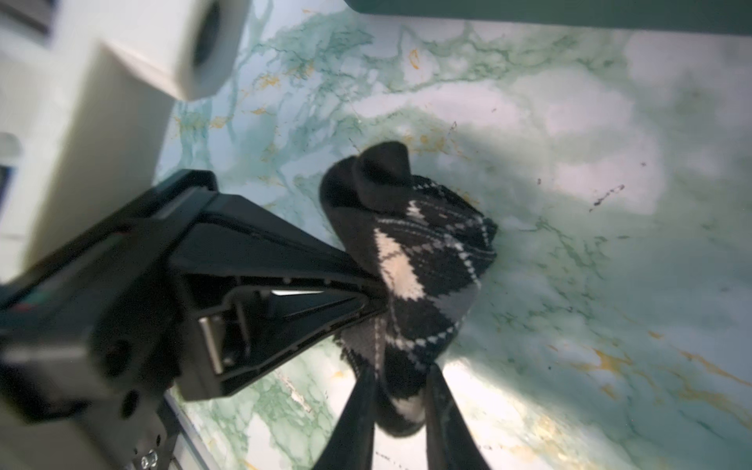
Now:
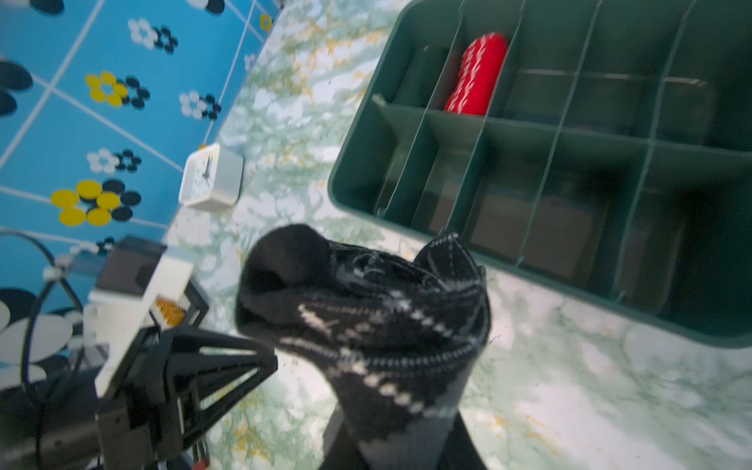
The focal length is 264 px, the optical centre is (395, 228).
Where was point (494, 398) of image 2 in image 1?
[598, 318]
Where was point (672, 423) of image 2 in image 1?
out of view
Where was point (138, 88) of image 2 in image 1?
out of view
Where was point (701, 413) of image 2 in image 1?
out of view
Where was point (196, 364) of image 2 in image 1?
moved
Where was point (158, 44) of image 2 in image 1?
out of view
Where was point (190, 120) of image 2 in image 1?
out of view
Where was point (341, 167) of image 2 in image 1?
out of view
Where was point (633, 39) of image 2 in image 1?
out of view
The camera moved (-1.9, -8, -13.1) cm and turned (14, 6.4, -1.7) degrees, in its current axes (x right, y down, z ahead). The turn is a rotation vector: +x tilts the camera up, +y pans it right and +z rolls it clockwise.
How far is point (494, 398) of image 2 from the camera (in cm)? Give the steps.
Same point in image 1: (598, 318)
Lens distortion: small, but non-square pixels can throw off triangulation
Depth by eye ≈ 23.5 cm
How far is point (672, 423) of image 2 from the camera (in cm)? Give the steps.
Same point in image 1: out of view, so can't triangulate
Depth by eye ≈ 19.3 cm
